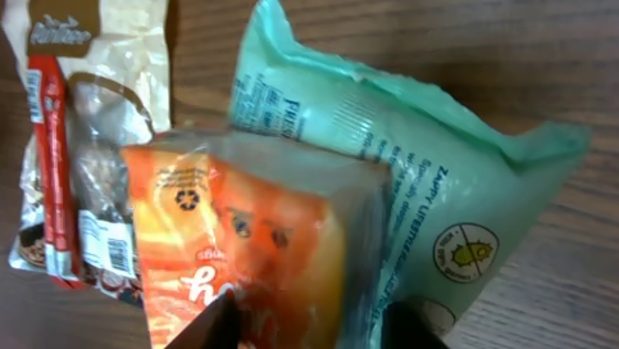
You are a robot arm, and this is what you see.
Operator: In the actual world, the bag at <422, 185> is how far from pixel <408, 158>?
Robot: Close to 0.6 centimetres.
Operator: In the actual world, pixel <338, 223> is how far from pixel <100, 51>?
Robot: Close to 22.0 centimetres.
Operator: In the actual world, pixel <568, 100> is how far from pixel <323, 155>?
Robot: Close to 12.2 centimetres.
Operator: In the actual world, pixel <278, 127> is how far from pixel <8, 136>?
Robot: Close to 35.5 centimetres.
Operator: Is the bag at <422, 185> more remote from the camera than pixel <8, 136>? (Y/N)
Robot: N.
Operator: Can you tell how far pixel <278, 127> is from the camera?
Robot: Maybe 9.6 centimetres.
